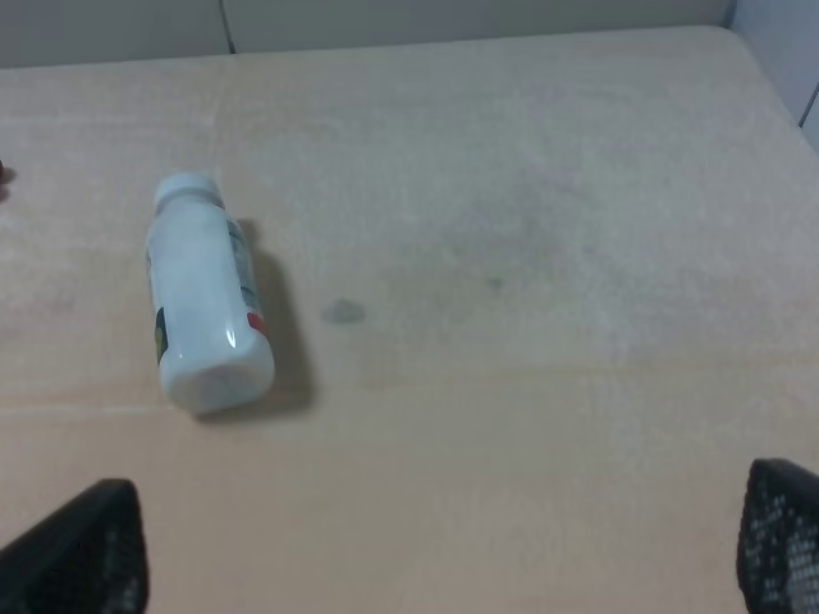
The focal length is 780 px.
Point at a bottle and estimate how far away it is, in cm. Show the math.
Position in the image: (214, 357)
Opposite edges: (153, 302), (252, 280)
Span in the image = √((252 - 153)² + (302 - 280)²) = 101 px
Physical span ≈ 5.1 cm
Depth = focal length · physical span / span in the image = 780 · 5.1 / 101 = 39.4 cm
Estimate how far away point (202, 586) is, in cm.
35.7
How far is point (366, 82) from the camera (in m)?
0.62
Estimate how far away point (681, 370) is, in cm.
43.7
